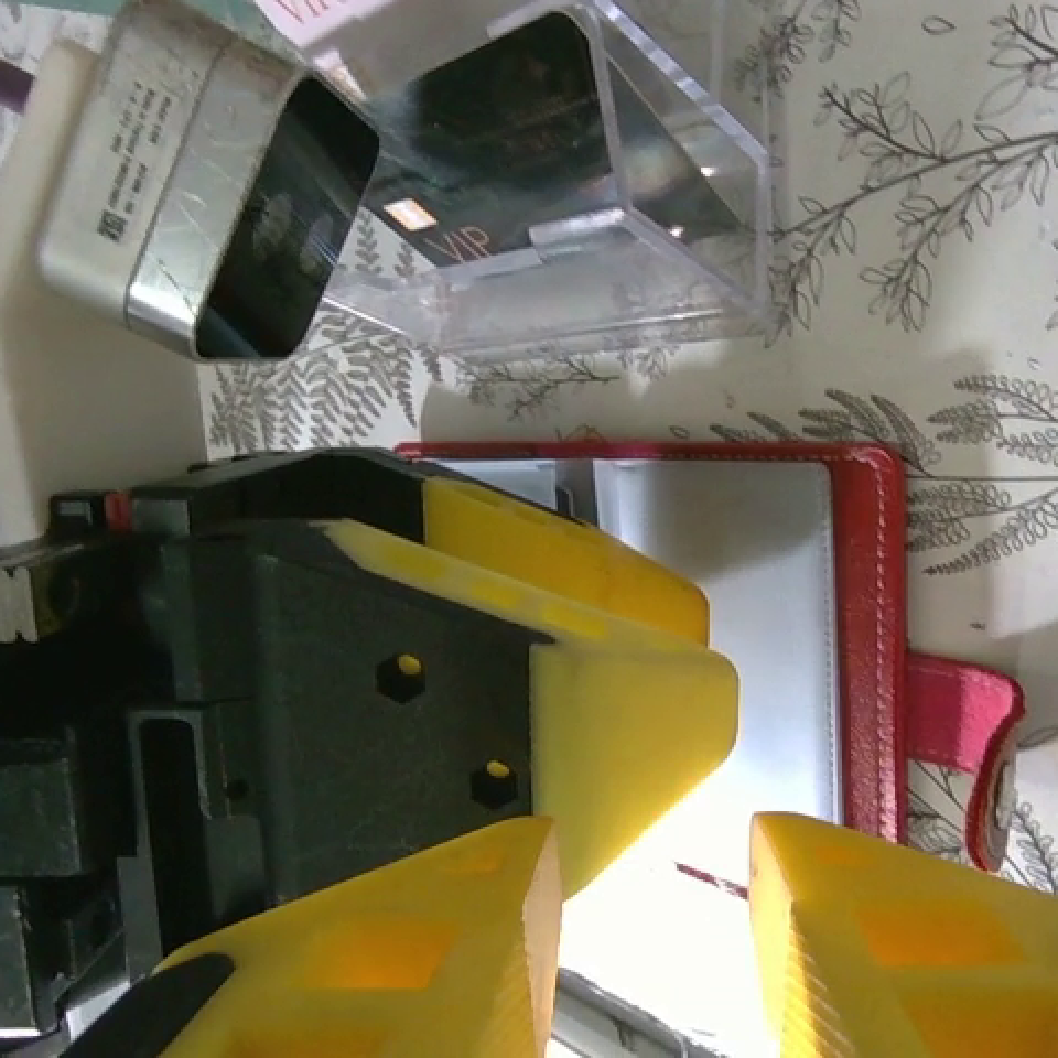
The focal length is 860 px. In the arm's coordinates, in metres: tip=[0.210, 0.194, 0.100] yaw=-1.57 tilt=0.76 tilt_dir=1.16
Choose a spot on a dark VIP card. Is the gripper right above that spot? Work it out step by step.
Dark VIP card: pixel (494, 153)
Going straight down, the gripper lands at: (966, 659)
Offset right in the picture ≈ -0.079 m
Offset up in the picture ≈ 0.096 m
Picture right, in the arm's axes = (cos(yaw), sin(yaw)) = (cos(-1.57), sin(-1.57)) = (0.001, -1.000)
Picture up, in the arm's axes = (-sin(yaw), cos(yaw)) = (1.000, 0.001)
Move = offset right * picture right + offset up * picture up = -0.079 * (0.001, -1.000) + 0.096 * (1.000, 0.001) = (0.096, 0.079) m
Target = tip + move = (0.210, 0.194) + (0.096, 0.079) = (0.306, 0.273) m
Distance to move = sqrt(0.096^2 + 0.079^2) = 0.124 m
Lined up (within 0.02 m)? 0.124 >= 0.02, so no
